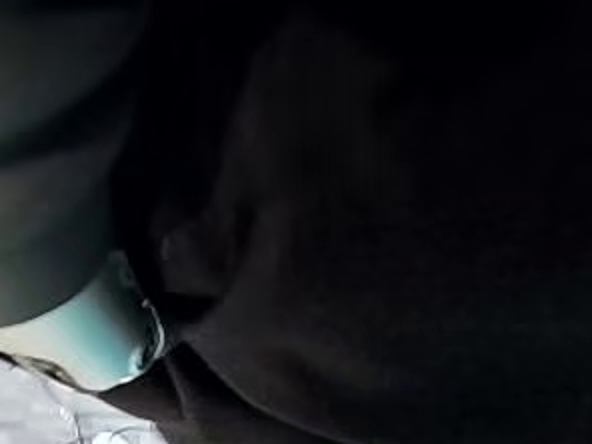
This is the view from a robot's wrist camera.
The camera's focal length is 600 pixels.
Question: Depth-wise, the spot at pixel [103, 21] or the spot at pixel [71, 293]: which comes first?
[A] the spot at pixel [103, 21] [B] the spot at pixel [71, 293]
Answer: [A] the spot at pixel [103, 21]

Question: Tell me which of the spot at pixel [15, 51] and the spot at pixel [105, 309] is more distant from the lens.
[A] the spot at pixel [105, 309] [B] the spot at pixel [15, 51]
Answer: [A] the spot at pixel [105, 309]

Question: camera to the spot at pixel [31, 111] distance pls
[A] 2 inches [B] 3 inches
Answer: [B] 3 inches

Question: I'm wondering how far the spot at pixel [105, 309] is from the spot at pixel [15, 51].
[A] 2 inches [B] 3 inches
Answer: [A] 2 inches

